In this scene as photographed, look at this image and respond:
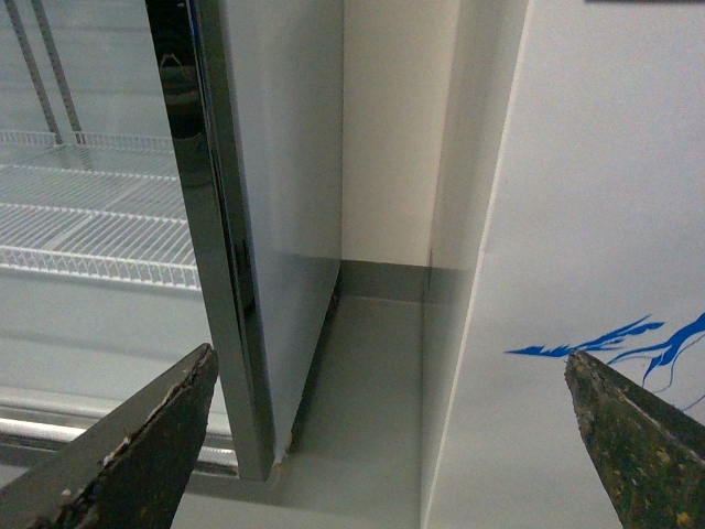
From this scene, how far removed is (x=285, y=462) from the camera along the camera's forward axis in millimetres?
619

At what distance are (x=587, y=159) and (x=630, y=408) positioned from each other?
219 mm

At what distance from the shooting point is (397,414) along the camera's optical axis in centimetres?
70.1

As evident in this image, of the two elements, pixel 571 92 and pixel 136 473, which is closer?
pixel 136 473

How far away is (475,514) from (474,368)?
242mm

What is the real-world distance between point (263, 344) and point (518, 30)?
346 millimetres

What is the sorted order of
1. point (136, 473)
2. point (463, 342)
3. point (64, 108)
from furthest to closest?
point (64, 108) > point (463, 342) > point (136, 473)

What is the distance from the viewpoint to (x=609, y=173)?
26.0 centimetres

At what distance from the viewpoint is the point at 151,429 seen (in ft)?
0.24

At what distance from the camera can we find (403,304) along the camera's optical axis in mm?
884

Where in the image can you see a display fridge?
(285,164)

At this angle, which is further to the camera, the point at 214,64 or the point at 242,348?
the point at 242,348

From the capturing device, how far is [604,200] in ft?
0.89

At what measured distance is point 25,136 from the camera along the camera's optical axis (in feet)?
2.57

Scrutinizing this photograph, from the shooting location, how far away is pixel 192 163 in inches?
12.64

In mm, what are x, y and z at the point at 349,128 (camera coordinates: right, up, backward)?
(-4, 243, -751)

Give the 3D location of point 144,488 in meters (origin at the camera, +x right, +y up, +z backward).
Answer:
(-0.034, -0.036, -0.072)

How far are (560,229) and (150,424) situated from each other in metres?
0.28
